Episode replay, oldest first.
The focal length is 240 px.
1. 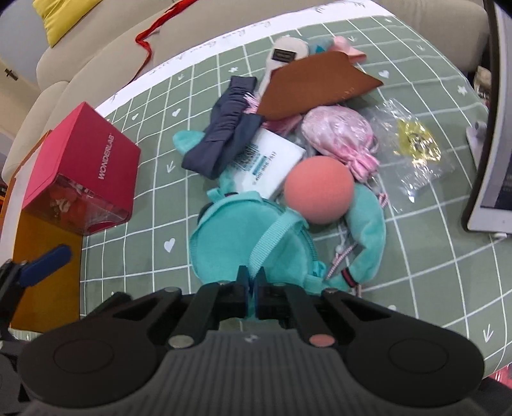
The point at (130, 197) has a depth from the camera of 11 inches.
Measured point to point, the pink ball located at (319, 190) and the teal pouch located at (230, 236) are 3 inches apart.
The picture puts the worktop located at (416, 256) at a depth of 6 inches.
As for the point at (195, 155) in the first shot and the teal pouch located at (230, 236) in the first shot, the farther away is the point at (195, 155) in the first shot.
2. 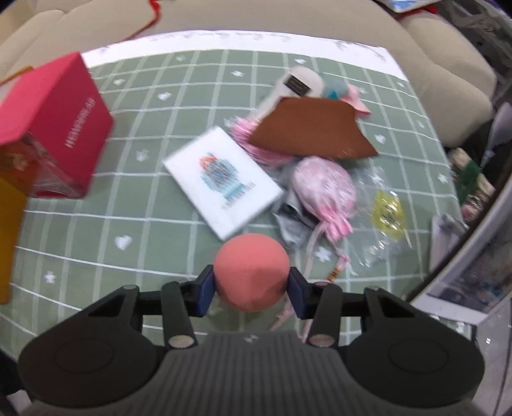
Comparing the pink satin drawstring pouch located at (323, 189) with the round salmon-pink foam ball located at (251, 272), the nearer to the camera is the round salmon-pink foam ball.
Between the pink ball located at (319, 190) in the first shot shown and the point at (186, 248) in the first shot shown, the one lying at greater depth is the point at (186, 248) in the first shot shown.
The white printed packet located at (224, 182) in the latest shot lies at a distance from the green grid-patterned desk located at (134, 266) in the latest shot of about 5 inches.
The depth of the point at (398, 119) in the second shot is 11 inches.
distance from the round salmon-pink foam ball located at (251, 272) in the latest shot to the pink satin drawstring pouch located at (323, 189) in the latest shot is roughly 4 inches
